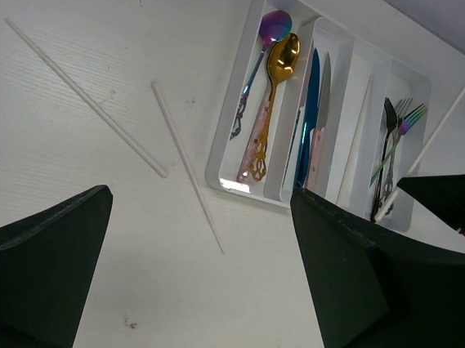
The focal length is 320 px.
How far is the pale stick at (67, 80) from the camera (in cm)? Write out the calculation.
Physical size: about 23.0 cm
Edge pixels: (4, 19), (166, 176)
Size in the image = sqrt((166 - 4)^2 + (176 - 19)^2) = 226 px
Distance from the camera = focal length * physical size / size in the image = 320 * 23.0 / 226 = 32.6 cm
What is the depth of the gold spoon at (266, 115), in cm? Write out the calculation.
Physical size: about 18.9 cm
Edge pixels: (251, 172), (289, 35)
Size in the image = sqrt((289 - 251)^2 + (172 - 35)^2) = 142 px
Distance from the camera = focal length * physical size / size in the image = 320 * 18.9 / 142 = 42.6 cm
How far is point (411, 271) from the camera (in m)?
0.061
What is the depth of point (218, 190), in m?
0.409
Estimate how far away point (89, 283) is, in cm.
12.6
